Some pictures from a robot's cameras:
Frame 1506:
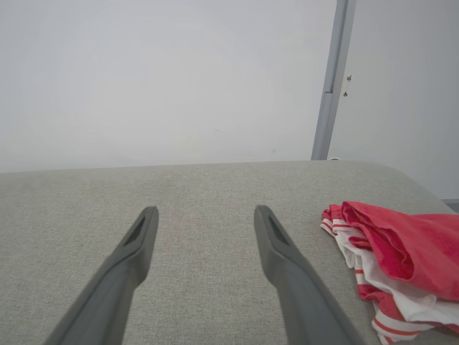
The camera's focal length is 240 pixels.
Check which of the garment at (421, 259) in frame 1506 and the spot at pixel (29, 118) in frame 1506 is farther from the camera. the spot at pixel (29, 118) in frame 1506
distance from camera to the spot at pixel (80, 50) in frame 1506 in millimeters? approx. 518 mm
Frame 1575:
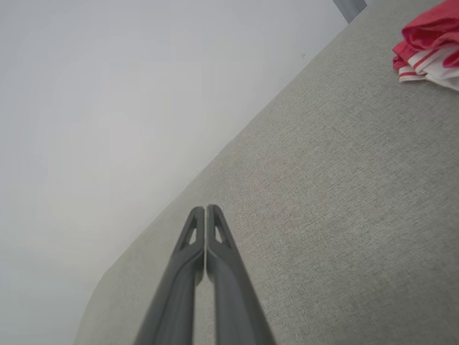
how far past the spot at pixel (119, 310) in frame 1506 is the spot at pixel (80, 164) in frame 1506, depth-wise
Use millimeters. approx. 596 mm
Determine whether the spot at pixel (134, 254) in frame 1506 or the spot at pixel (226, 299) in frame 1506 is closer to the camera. the spot at pixel (134, 254) in frame 1506
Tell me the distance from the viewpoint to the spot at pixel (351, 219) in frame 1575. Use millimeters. approx. 189 mm
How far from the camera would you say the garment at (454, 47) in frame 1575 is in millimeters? approx. 164 mm
